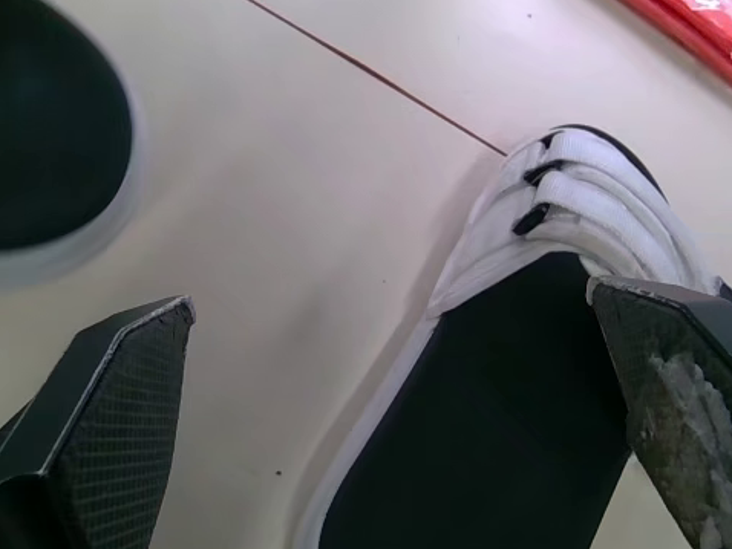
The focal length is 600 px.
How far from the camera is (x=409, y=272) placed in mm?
244

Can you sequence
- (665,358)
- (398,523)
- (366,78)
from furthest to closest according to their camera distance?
(366,78) > (398,523) > (665,358)

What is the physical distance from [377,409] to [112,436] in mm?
138

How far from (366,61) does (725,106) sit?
25.3 cm

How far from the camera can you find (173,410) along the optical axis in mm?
93

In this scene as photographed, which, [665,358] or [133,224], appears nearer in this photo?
[665,358]

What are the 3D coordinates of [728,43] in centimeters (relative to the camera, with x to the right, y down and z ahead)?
(23.5, -15.0, 38.6)

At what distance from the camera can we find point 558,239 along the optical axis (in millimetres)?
193

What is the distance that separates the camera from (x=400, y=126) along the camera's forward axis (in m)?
0.28

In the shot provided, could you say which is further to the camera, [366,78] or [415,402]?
[366,78]

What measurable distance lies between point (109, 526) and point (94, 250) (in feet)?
0.52

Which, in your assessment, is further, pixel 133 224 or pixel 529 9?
pixel 529 9

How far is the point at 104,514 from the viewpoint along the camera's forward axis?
6.6cm

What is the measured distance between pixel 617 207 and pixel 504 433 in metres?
0.09

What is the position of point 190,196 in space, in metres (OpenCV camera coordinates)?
(-0.068, -0.030, 0.228)

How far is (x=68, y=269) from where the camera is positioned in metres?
0.20

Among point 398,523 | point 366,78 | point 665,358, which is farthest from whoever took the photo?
point 366,78

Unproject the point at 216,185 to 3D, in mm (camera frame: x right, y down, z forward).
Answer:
(-59, -35, 234)

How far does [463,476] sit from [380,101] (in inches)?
6.93

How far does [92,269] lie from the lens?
202 millimetres

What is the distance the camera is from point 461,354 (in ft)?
0.68

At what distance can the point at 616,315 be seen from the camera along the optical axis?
95 millimetres

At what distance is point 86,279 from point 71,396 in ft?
0.49
